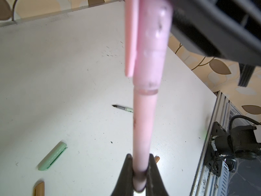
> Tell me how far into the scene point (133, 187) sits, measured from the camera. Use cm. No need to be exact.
roughly 7 centimeters
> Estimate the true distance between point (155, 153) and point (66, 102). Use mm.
roughly 289 millimeters
